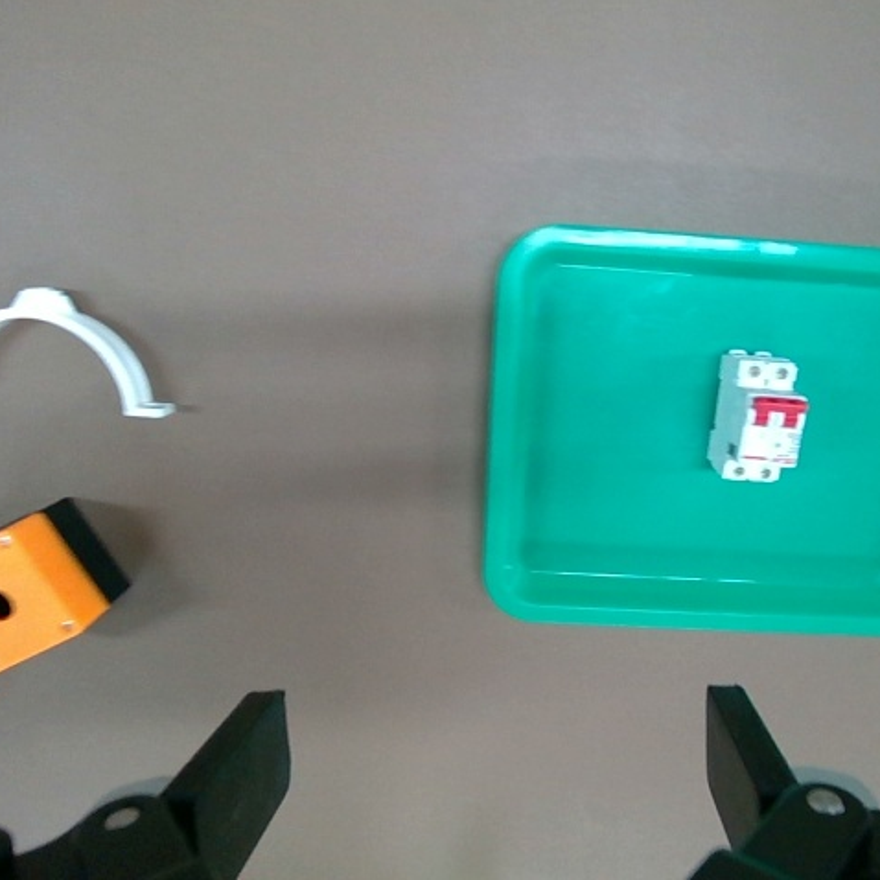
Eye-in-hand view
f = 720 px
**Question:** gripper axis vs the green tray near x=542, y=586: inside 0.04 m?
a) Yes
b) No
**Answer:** b) No

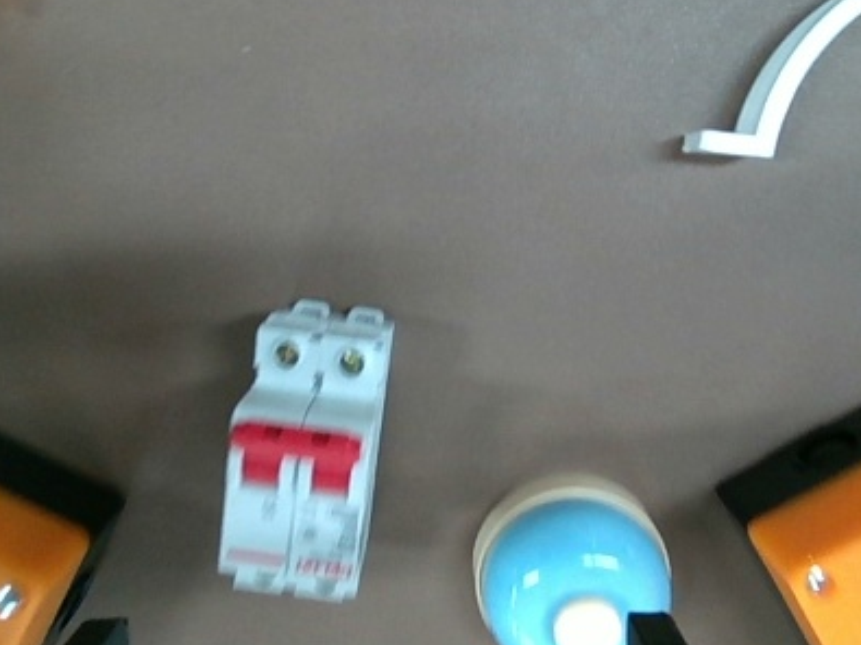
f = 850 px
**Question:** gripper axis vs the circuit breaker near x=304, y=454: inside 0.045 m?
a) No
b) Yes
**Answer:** b) Yes

